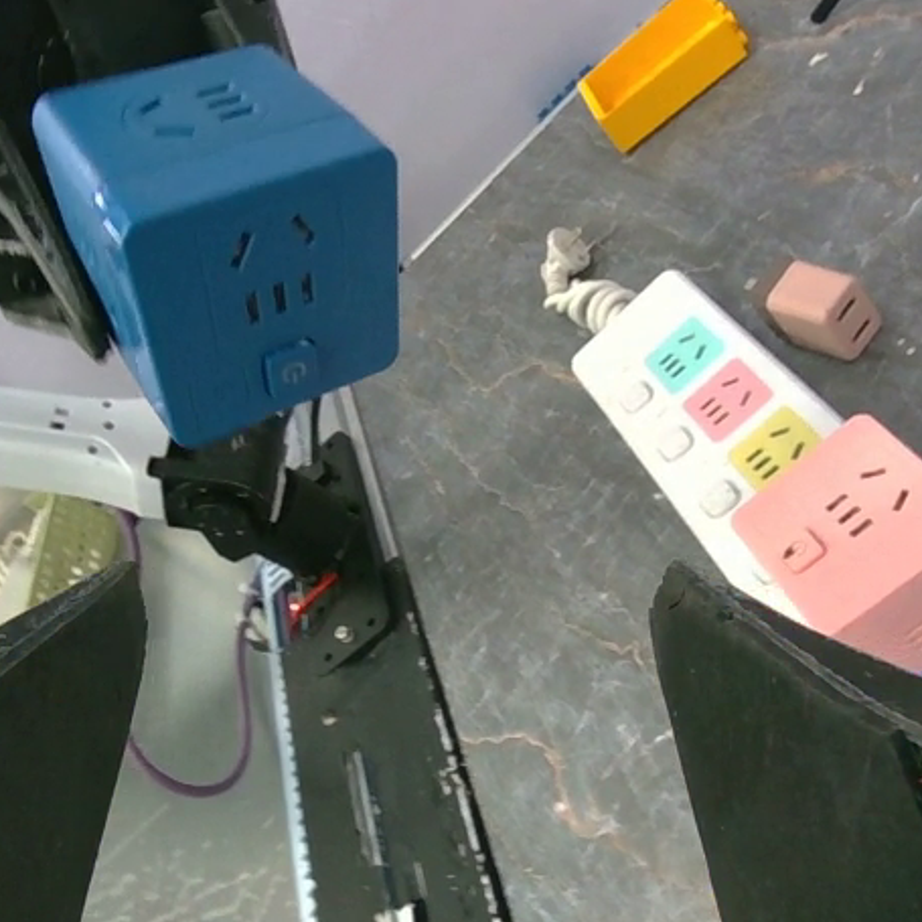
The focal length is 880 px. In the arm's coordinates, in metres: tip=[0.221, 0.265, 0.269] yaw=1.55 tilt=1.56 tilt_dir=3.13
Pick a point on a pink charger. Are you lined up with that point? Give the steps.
Pink charger: at (874, 542)
Spot straight below the gripper: (897, 876)
Gap right in the picture ≈ 0.046 m (as if seen from straight overhead; perspective puts the point's pixel left of the landing spot)
Gap up in the picture ≈ 0.073 m
Picture right, in the arm's axes = (cos(yaw), sin(yaw)) = (cos(1.55), sin(1.55)) = (0.021, 1.000)
Picture up, in the arm's axes = (-sin(yaw), cos(yaw)) = (-1.000, 0.021)
Move = gap right * picture right + gap up * picture up = 0.046 * (0.021, 1.000) + 0.073 * (-1.000, 0.021) = (-0.072, 0.048) m
Target = tip + move = (0.221, 0.265) + (-0.072, 0.048) = (0.149, 0.313) m
Length of the move = sqrt((-0.072)^2 + 0.048^2) = 0.087 m
Lined up (within 0.02 m)? 0.087 >= 0.02, so no
